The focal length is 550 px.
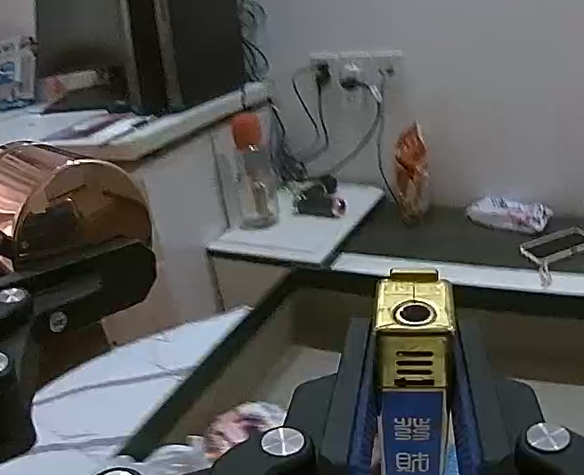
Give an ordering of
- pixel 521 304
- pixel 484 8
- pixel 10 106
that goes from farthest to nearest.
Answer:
1. pixel 10 106
2. pixel 484 8
3. pixel 521 304

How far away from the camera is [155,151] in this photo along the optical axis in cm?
109.3

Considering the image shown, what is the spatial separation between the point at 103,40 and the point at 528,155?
3.895 feet

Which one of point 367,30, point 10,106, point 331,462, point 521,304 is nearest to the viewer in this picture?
point 331,462

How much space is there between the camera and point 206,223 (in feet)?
4.080

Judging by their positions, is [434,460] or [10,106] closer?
[434,460]

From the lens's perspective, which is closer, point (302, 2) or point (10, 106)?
point (302, 2)

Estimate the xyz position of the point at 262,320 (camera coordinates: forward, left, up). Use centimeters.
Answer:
(36.6, 2.1, -5.5)

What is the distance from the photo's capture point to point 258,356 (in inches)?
14.23

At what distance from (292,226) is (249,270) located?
0.147 meters

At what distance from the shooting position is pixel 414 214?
127.6cm

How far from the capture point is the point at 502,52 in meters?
1.104

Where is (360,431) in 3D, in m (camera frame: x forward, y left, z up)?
(0.083, -0.010, -0.031)

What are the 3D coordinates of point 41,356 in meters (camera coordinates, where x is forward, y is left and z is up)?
(0.111, 0.056, -0.026)

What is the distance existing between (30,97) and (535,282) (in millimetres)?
1821

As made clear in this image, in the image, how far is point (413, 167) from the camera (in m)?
1.227

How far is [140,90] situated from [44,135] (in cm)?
28.2

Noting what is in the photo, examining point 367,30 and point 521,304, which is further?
point 367,30

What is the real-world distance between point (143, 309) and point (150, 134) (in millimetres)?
405

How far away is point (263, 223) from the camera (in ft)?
4.215

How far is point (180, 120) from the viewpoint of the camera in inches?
44.39

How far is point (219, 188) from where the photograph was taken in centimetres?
127.7

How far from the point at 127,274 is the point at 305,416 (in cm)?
7.3
